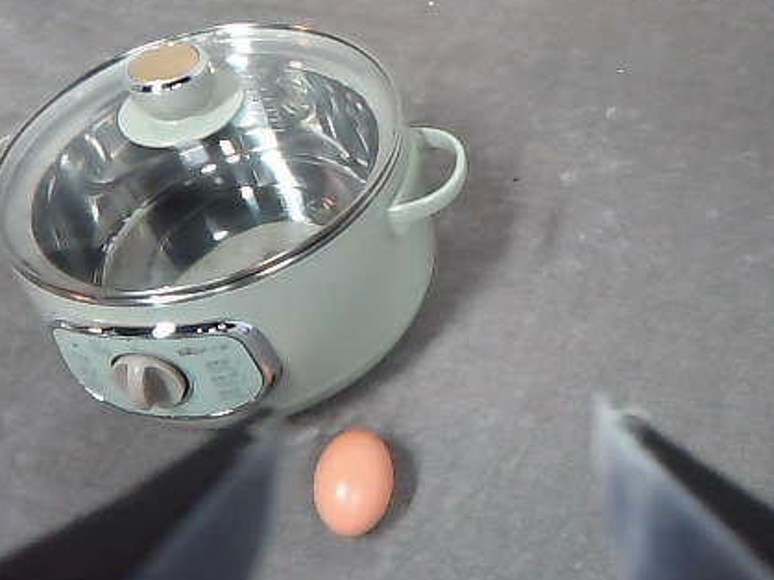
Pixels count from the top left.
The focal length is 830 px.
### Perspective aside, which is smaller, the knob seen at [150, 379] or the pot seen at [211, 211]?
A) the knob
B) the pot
A

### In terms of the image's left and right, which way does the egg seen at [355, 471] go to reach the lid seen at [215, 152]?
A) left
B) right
A

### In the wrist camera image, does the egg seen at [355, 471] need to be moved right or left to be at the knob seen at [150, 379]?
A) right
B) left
B

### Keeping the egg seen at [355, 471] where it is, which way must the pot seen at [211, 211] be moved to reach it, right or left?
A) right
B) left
A

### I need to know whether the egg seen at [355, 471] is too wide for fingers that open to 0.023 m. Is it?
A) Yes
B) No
A

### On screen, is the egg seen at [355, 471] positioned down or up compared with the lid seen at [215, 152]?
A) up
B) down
B

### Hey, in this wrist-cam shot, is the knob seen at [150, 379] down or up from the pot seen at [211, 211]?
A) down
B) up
A

